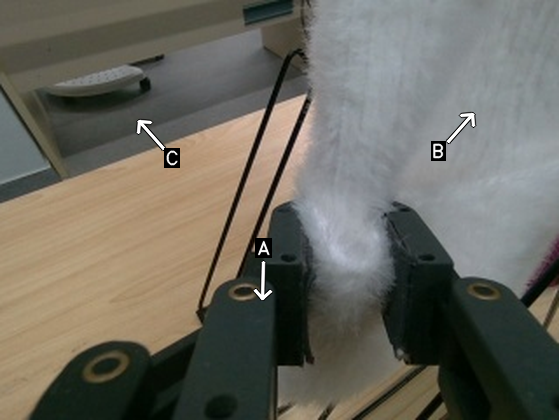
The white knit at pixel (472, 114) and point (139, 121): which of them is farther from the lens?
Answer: Point (139, 121).
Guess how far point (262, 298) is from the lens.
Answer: Roughly 66 millimeters.
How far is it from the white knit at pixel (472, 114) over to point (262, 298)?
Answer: Roughly 70 millimeters.
